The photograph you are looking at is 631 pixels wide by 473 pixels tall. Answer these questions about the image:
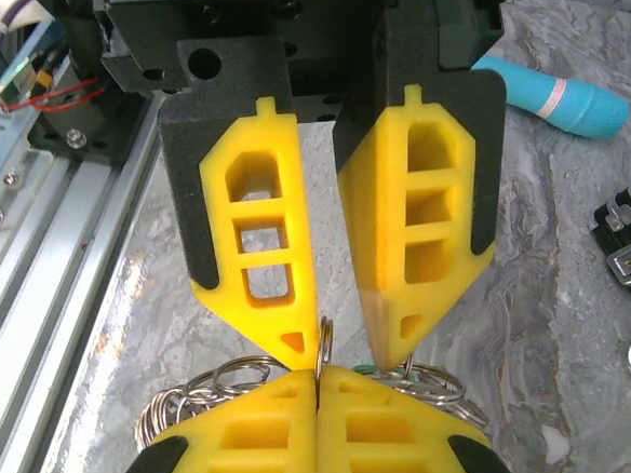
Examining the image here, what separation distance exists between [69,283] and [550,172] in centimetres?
39.5

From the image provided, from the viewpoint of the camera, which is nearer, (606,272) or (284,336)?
(284,336)

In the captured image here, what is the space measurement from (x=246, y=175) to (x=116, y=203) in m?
0.242

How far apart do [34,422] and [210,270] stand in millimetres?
214

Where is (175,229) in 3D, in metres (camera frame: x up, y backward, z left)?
(0.005, -0.293, 0.098)

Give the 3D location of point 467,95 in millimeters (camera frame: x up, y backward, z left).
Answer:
(29, -86, -31)

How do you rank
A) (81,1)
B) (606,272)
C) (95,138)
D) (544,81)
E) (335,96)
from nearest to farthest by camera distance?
1. (335,96)
2. (81,1)
3. (95,138)
4. (606,272)
5. (544,81)

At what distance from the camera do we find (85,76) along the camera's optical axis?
32.3 cm

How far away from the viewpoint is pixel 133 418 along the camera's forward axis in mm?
235

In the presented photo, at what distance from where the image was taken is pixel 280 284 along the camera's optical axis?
0.289m

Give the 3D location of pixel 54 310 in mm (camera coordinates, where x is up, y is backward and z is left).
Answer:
(-45, -256, 160)

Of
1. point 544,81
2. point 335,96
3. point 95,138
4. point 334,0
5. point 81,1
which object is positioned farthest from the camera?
point 544,81

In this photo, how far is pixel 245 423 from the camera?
0.237 ft

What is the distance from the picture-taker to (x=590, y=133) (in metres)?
0.387

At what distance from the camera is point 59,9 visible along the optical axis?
0.265 meters

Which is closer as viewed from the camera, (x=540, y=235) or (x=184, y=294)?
(x=184, y=294)

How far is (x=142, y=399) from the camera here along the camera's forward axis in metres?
0.240

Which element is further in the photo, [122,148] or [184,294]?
[122,148]

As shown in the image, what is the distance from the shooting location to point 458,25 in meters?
0.084

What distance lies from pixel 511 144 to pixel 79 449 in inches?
15.79

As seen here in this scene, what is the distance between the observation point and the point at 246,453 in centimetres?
6.0

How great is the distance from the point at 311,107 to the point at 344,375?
7.7cm
